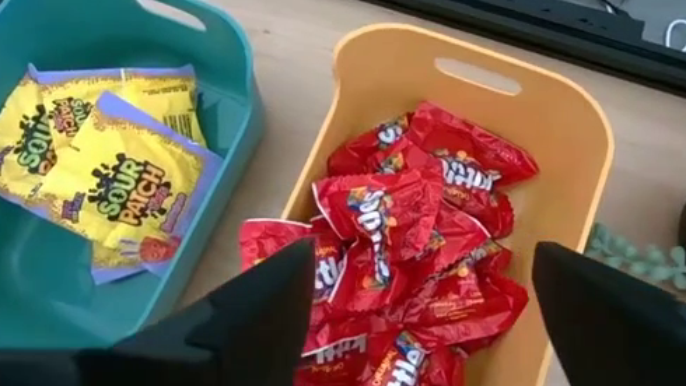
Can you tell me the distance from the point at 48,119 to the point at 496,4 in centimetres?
28.2

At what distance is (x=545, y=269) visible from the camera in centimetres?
9.7

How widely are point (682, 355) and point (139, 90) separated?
0.29 meters

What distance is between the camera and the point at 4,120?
270 mm

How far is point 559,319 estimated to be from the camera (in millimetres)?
91

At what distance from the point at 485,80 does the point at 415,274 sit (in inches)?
4.40

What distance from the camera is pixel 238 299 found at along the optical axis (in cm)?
7.4

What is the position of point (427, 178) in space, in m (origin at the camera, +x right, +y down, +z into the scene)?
(0.046, -0.008, 0.240)

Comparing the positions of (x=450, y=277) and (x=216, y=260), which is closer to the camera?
(x=450, y=277)

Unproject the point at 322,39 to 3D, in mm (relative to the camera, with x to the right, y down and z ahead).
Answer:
(-14, -108, 317)

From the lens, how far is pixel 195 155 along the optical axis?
27.9 cm

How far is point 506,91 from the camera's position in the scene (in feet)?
0.77

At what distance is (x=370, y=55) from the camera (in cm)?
23.8

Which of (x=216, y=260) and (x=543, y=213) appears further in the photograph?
(x=216, y=260)

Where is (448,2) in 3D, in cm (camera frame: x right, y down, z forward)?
(7.1, -12.9, 29.5)

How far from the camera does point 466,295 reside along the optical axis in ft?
0.76

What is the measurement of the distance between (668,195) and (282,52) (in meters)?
0.27

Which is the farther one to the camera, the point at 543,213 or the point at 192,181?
the point at 192,181

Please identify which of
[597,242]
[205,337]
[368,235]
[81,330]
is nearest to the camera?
[205,337]

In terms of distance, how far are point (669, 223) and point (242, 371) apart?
11.32 inches

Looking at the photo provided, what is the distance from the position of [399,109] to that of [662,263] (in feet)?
0.55

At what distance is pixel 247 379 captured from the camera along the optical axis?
6.9cm

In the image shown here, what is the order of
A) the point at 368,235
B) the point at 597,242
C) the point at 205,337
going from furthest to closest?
the point at 597,242
the point at 368,235
the point at 205,337
